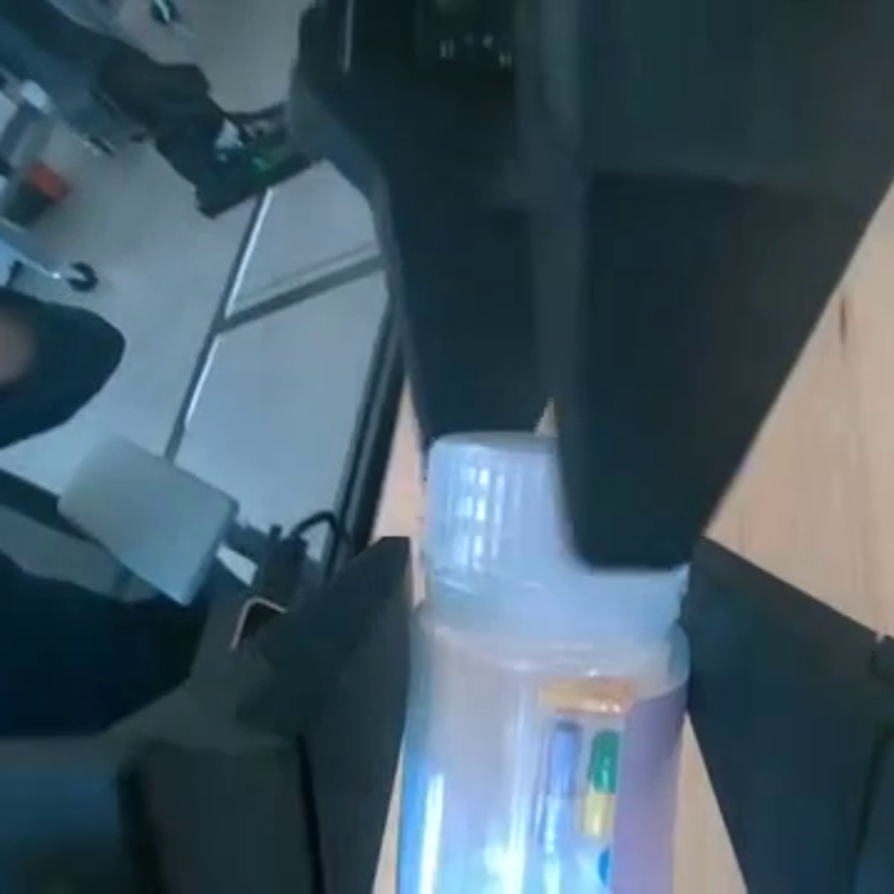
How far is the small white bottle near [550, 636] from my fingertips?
The fingertips are 0.6 in from the small white bottle near [550, 636].
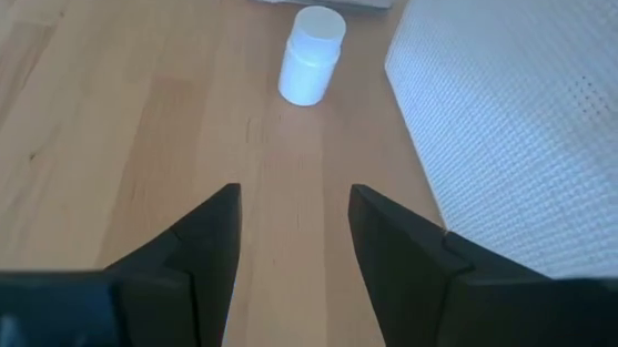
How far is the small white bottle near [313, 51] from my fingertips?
The fingertips are 6.4 in from the small white bottle near [313, 51].
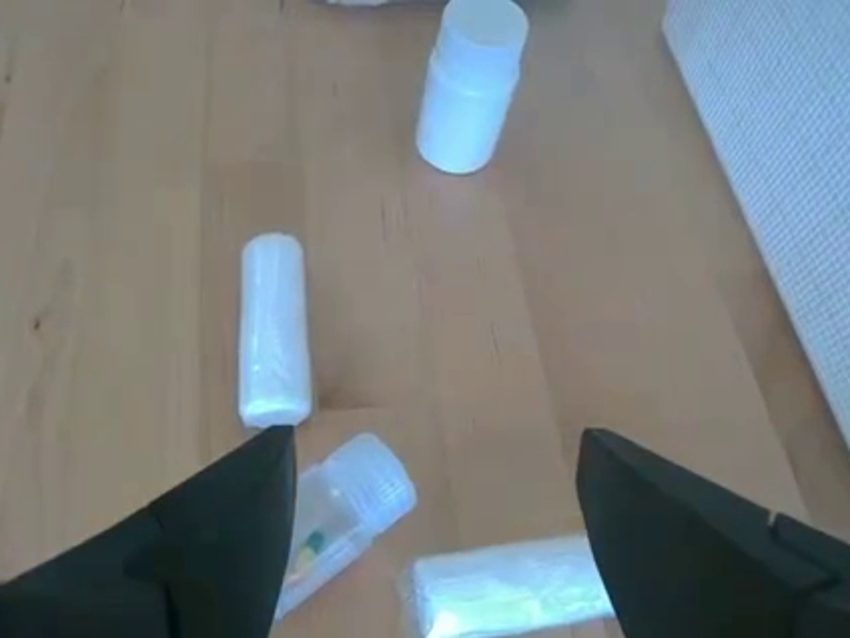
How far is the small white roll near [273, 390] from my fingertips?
The fingertips are 5.3 in from the small white roll near [273, 390].
